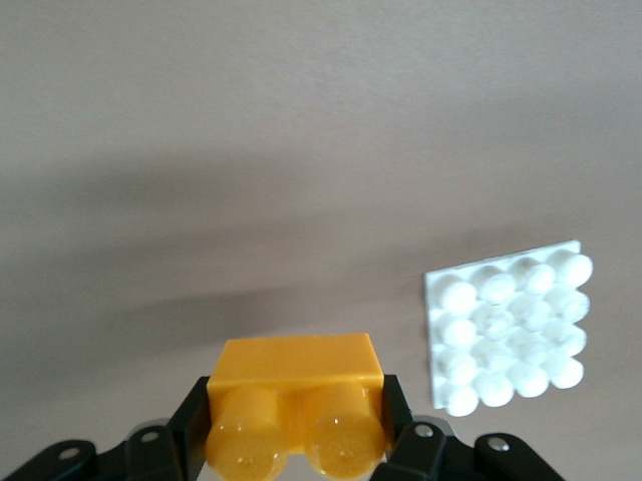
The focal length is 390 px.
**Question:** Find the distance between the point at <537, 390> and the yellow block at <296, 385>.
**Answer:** Estimated: 27.3 centimeters.

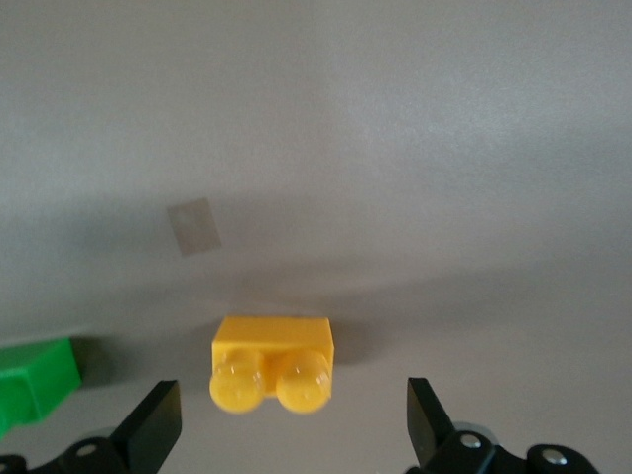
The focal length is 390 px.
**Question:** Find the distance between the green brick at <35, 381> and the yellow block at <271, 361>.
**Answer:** Estimated: 12.1 centimeters.

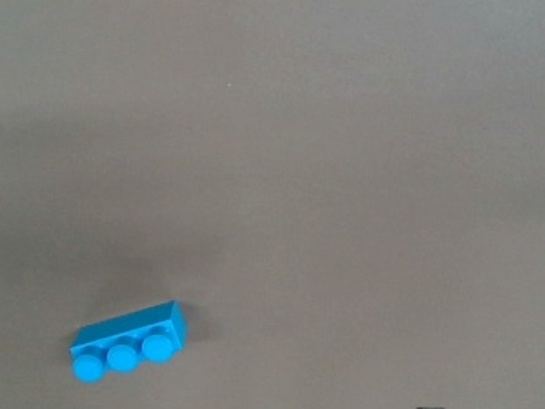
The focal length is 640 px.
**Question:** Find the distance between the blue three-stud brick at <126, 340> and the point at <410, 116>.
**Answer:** Estimated: 31.4 centimeters.

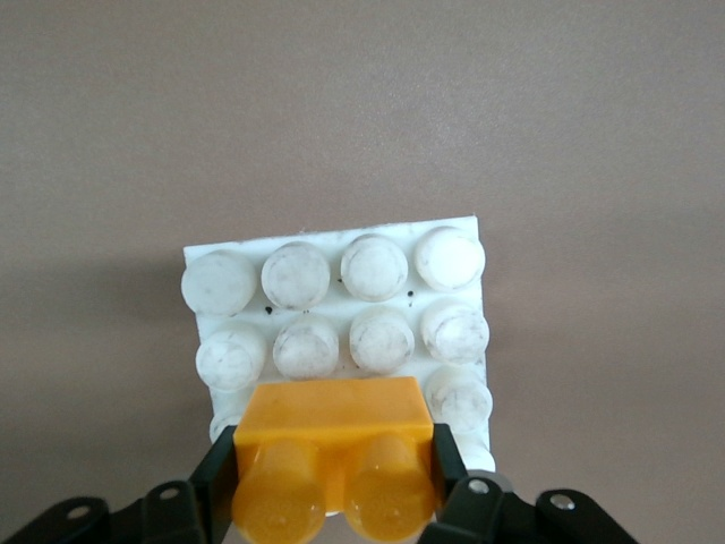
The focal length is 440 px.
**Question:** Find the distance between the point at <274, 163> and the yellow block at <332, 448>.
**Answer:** Estimated: 11.7 centimeters.

